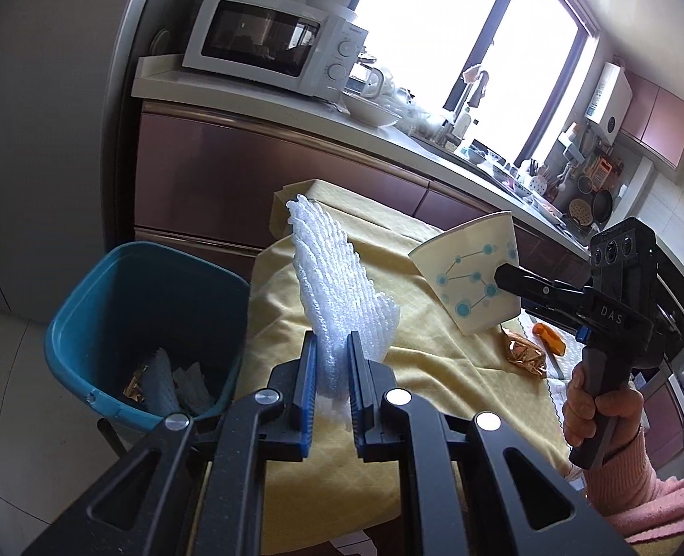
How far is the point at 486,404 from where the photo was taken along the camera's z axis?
24.7cm

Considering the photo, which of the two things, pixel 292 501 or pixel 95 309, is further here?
pixel 95 309

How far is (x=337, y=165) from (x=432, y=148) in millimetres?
618

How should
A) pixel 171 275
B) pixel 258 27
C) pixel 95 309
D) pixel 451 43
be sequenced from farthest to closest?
pixel 451 43, pixel 258 27, pixel 171 275, pixel 95 309

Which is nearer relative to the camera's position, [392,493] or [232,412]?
[232,412]

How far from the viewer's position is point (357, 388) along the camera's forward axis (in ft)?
0.282

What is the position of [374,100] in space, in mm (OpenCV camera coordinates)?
(131, -673, 972)

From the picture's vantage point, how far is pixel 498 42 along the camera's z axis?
1.009 metres

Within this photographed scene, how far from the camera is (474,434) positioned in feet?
0.209

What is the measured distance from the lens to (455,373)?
264 mm

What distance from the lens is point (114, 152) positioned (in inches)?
17.20

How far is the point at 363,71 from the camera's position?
920 mm

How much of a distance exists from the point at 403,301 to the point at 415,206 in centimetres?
51.5

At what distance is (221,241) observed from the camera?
0.700 m

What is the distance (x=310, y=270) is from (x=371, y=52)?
3.844ft

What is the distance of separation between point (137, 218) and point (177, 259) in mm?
444

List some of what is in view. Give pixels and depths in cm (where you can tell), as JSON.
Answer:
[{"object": "microwave", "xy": [274, 38], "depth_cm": 54.5}, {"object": "white foam net sleeve", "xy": [341, 283]}, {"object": "teal trash bin", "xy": [108, 320], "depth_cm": 27.1}]

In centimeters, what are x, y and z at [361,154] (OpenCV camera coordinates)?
(4.7, -28.3, 63.5)
